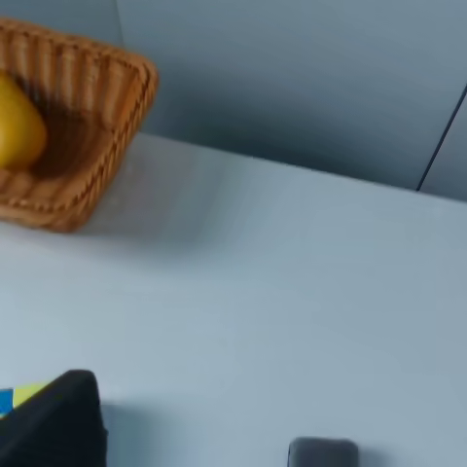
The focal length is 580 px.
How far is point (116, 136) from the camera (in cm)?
52.9
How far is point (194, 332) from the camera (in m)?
0.521
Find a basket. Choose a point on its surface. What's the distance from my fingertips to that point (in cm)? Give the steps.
Where the fingertips would meet: pixel (331, 387), depth ≈ 12.0 cm
Basket: pixel (98, 108), depth ≈ 60.1 cm
Forward = object depth − fingertip depth = 60.1 − 12.0 = 48.1 cm
Right of the fingertips ≈ -21.8 cm
Down from the fingertips ≈ -16.1 cm
Straight-line distance = √(forward² + right² + down²) = √(48.1² + (-21.8)² + (-16.1)²) = 55.2 cm
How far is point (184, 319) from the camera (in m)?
0.525
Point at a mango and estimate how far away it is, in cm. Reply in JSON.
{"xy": [18, 125], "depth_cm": 52.6}
